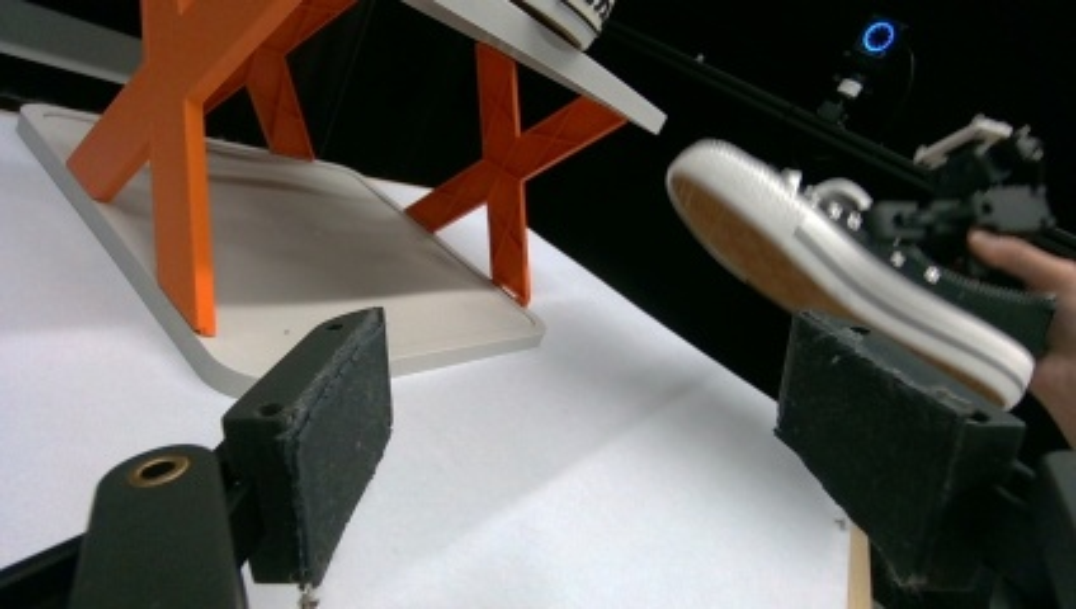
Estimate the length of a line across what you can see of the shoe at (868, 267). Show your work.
Real span ≈ 20.7 cm
Edge pixels: (669, 180), (991, 322)
Span in pixels = sqrt((991 - 669)^2 + (322 - 180)^2) = 352 px
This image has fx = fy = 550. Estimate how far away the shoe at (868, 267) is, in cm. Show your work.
Depth = focal length * real span / span in pixels = 550 * 20.7 / 352 = 32.3 cm
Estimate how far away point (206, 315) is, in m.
0.216
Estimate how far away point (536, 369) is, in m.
0.365
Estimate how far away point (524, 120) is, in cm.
160.2
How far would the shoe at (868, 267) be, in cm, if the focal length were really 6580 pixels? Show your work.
Depth = focal length * real span / span in pixels = 6580 * 20.7 / 352 = 386.9 cm
